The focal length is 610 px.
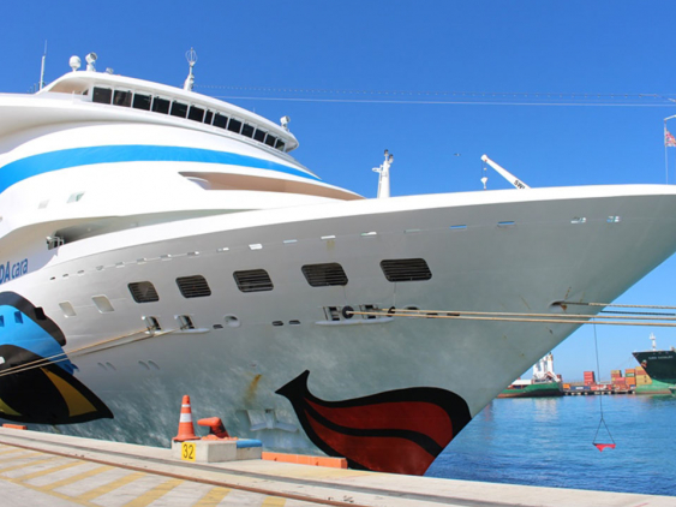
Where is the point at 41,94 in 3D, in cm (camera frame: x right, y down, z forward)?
(-764, -410, 1581)

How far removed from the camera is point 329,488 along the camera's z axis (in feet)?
19.7

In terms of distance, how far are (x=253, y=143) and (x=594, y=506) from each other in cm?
1311

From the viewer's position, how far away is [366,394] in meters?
9.52

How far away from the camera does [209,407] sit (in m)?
10.7

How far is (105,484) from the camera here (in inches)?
242

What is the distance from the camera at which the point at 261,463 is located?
7.66m

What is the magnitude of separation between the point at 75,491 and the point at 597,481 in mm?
15738

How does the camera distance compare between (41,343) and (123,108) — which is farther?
(123,108)

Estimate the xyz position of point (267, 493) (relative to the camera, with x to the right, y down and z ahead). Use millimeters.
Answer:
(-664, 2245, 5722)

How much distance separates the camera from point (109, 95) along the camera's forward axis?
15373 mm

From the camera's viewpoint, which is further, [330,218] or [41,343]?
[41,343]

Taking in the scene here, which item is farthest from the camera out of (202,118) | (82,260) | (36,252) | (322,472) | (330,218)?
(202,118)

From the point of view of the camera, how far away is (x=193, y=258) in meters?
9.49

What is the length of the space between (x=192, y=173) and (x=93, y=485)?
23.6 ft

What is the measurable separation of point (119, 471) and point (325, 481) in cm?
247

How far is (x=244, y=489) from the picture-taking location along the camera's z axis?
5.91 m

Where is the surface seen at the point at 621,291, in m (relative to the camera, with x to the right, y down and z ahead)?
(4.11, 0.55, 8.87)

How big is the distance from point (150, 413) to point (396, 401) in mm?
5036

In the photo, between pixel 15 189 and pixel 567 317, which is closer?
pixel 567 317

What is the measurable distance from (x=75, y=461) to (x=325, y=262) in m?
4.19

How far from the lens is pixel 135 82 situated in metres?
15.0

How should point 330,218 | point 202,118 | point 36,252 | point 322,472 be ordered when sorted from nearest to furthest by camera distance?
1. point 322,472
2. point 330,218
3. point 36,252
4. point 202,118
